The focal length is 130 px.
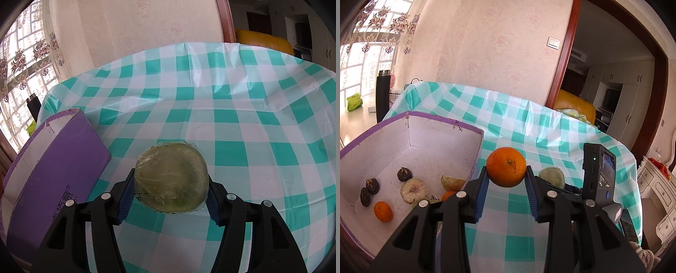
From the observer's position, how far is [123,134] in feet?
0.995

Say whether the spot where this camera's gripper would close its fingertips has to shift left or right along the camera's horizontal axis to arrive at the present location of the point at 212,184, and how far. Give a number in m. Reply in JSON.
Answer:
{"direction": "right", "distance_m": 0.033}

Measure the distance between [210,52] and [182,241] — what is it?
0.466 meters

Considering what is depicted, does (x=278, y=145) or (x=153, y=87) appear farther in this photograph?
(x=153, y=87)

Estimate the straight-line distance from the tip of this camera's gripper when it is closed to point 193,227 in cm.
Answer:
7.6

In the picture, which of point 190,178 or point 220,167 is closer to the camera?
point 190,178

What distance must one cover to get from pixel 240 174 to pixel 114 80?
0.496 metres

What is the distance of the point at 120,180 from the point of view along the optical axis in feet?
0.668

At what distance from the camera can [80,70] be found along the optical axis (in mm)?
689

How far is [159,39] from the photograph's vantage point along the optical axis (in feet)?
2.078

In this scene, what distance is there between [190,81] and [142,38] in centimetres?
60.8

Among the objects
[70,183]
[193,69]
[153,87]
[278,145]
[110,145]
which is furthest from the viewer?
[153,87]

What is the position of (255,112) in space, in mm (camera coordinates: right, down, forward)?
(216, -68, 266)

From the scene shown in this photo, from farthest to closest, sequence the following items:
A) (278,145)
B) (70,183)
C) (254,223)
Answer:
(278,145) > (70,183) > (254,223)

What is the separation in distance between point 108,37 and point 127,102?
0.779 meters

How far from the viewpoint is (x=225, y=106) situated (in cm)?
30.4

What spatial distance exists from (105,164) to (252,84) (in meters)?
0.436

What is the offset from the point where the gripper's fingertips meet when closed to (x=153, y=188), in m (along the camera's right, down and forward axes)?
(-0.013, 0.001, -0.036)

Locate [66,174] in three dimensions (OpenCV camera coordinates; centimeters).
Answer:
(-15.2, 5.2, 14.1)

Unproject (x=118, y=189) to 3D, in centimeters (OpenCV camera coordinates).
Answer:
(-3.7, 3.7, 8.5)

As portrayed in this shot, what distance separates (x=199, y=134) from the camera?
250 mm

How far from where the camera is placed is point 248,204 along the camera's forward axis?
0.071 meters

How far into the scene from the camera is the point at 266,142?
0.641 feet

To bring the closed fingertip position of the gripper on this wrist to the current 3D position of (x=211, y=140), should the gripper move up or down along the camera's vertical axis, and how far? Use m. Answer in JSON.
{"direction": "up", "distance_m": 0.036}

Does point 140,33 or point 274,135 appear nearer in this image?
point 274,135

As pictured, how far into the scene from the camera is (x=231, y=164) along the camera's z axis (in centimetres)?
18.5

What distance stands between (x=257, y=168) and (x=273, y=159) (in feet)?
0.137
